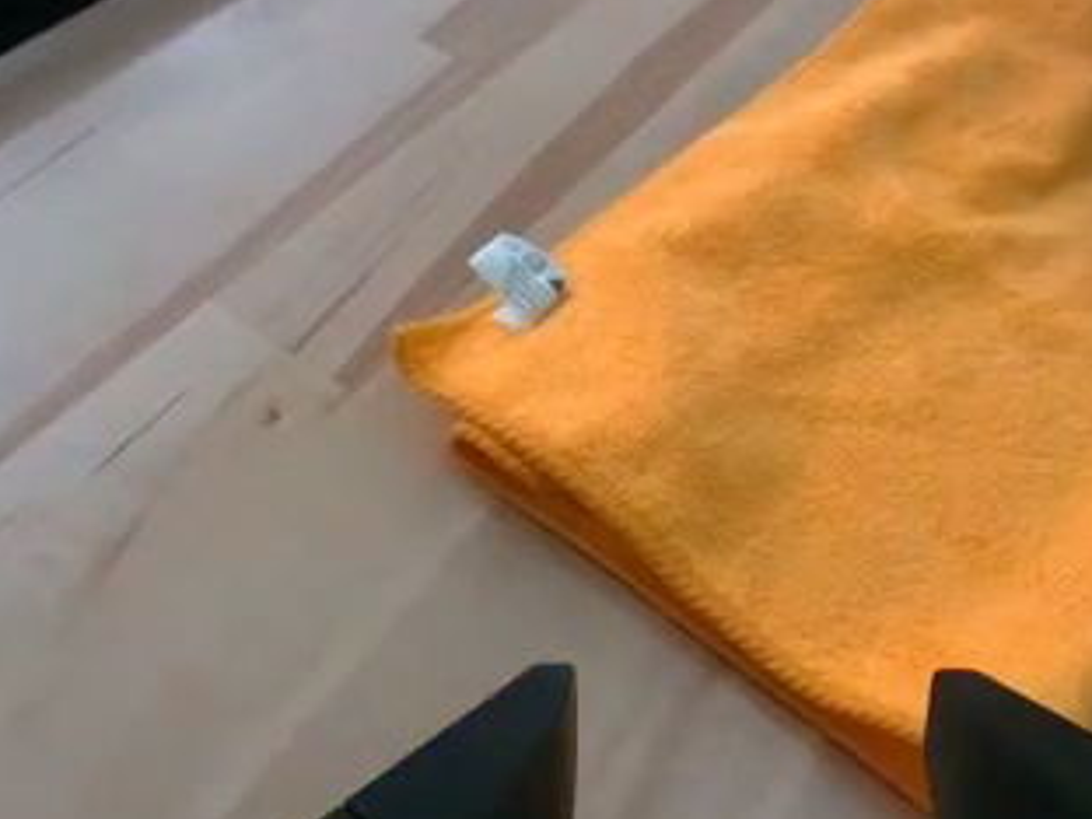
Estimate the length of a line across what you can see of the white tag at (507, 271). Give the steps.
Real span ≈ 2.3 cm
Edges: (483, 247), (548, 311)
Span in pixels = √((548 − 483)² + (311 − 247)²) = 91 px
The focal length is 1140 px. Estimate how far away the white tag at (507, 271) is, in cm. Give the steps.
Distance from the camera = focal length × real span / span in pixels = 1140 × 2.3 / 91 = 28.8 cm
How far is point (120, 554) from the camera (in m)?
0.231
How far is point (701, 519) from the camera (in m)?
0.256
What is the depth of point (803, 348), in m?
0.289
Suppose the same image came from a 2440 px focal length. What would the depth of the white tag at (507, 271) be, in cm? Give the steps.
Distance from the camera = focal length × real span / span in pixels = 2440 × 2.3 / 91 = 61.7 cm
